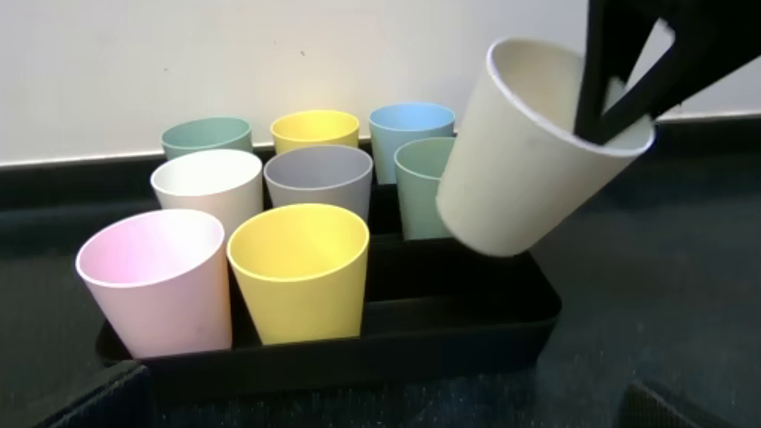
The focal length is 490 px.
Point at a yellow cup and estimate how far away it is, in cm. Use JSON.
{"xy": [297, 247], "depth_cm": 29.3}
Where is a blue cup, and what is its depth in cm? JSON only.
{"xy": [415, 116], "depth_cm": 46.1}
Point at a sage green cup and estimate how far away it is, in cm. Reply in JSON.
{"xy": [421, 157], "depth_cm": 37.8}
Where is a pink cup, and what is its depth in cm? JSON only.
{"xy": [149, 262], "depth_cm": 28.6}
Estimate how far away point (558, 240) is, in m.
0.41
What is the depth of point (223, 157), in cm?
36.5
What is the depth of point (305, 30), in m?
0.43
